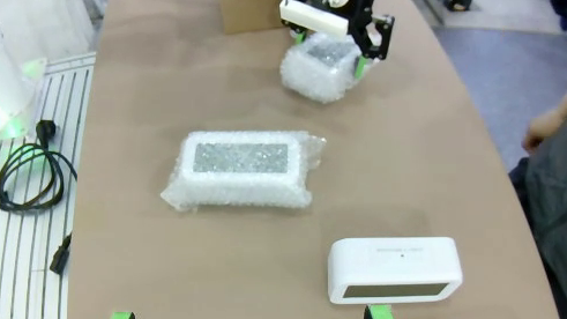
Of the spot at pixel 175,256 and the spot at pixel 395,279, the spot at pixel 175,256 is lower.
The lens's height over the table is 449 mm.
